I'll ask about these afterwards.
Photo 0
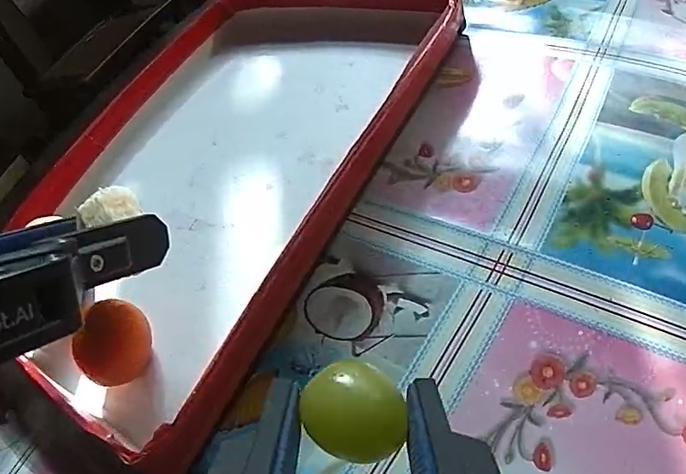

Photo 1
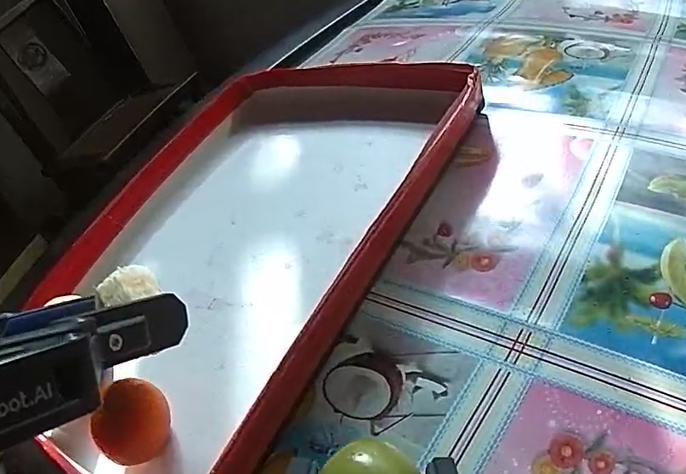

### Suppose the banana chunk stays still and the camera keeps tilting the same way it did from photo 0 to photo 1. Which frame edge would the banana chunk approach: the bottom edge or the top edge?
the bottom edge

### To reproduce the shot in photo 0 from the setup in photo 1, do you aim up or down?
down

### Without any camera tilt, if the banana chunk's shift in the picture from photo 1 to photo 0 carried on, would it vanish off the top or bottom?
top

